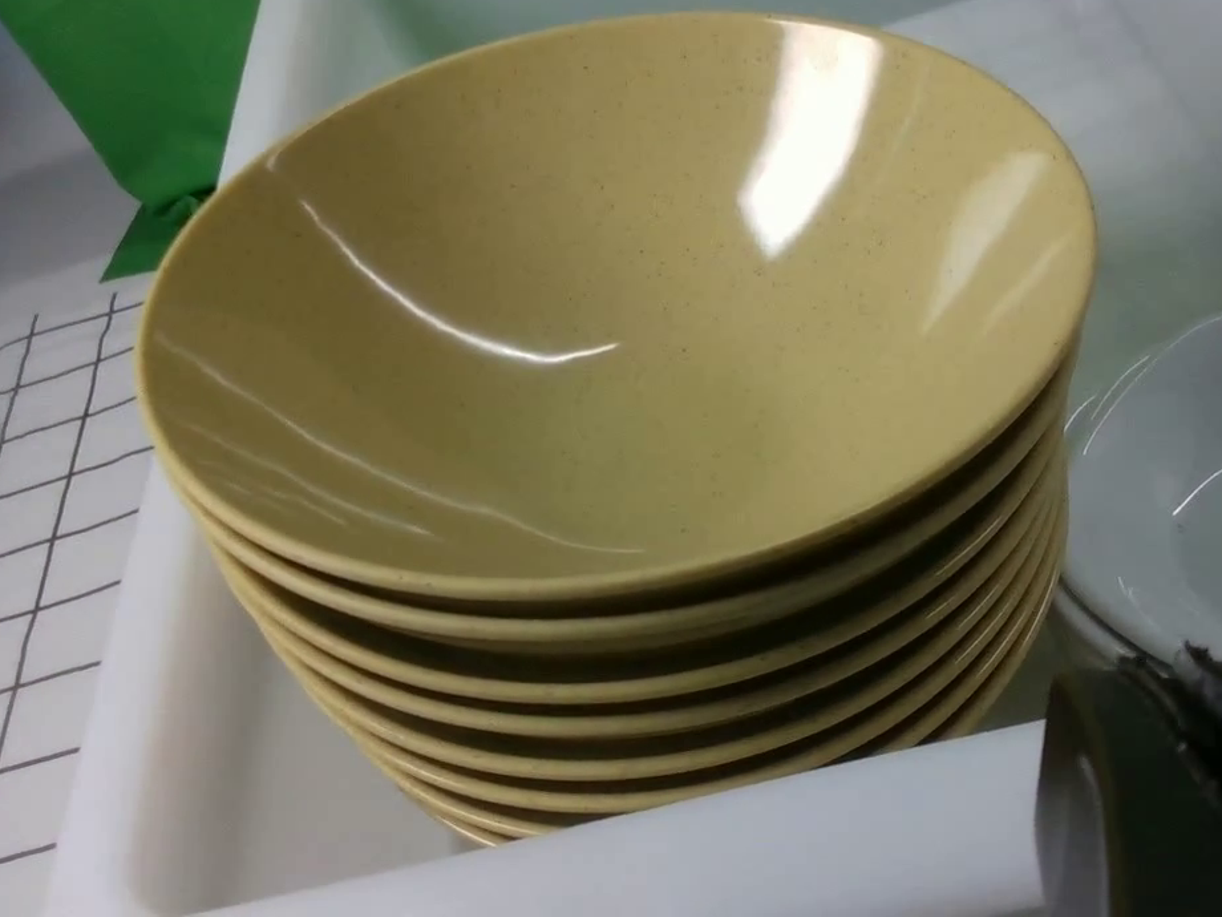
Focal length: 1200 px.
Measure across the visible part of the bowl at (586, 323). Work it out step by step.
Real size ≈ 19.6 cm
Edge pixels: (152, 437), (1081, 179)
Size in the image = √((1081 − 152)² + (437 − 179)²) = 964 px
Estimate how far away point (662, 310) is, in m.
0.351
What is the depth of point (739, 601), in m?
0.198
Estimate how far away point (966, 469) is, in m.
0.210
